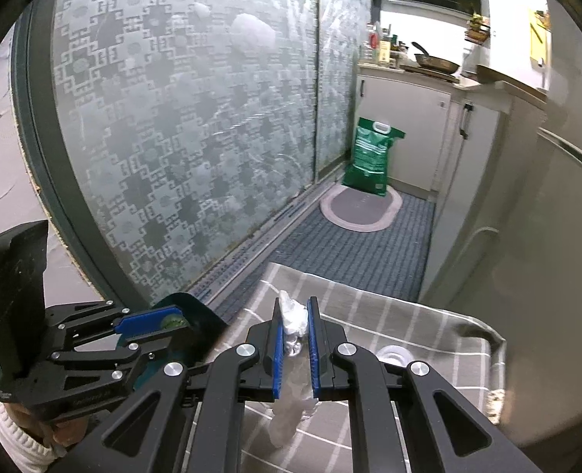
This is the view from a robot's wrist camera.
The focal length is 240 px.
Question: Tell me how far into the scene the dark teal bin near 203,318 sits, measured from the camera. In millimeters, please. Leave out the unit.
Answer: 469

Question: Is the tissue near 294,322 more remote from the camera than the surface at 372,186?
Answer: no

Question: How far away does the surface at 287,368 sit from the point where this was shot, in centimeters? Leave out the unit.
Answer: 10.6

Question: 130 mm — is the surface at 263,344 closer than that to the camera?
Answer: yes

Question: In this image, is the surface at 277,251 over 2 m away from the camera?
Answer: no

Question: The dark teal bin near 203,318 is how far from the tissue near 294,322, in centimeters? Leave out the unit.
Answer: 43.3

